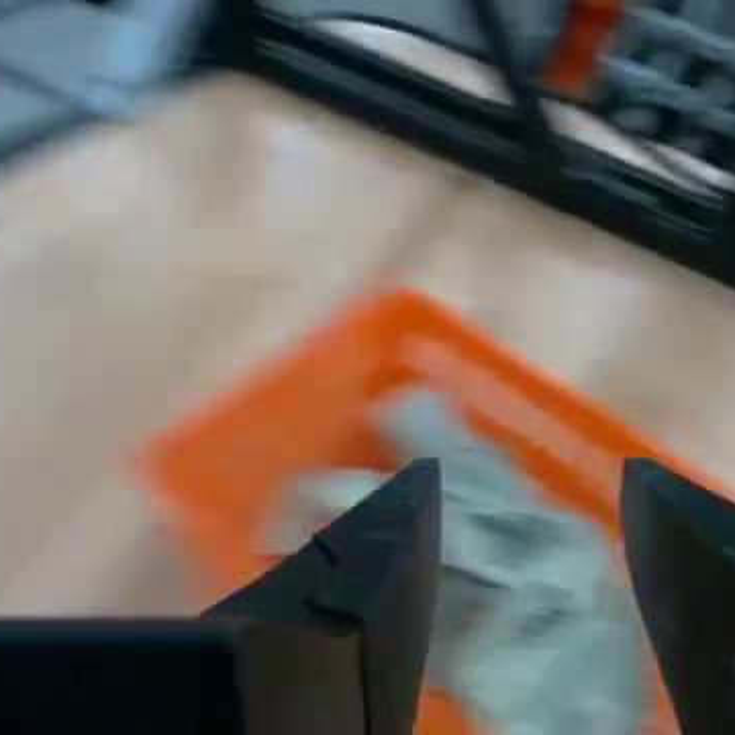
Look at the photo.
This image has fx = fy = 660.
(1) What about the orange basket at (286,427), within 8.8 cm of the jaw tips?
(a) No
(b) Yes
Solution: a
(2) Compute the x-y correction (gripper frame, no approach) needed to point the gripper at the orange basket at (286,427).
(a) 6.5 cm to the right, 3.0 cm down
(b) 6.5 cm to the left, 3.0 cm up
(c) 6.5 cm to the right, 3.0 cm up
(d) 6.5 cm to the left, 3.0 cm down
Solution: d
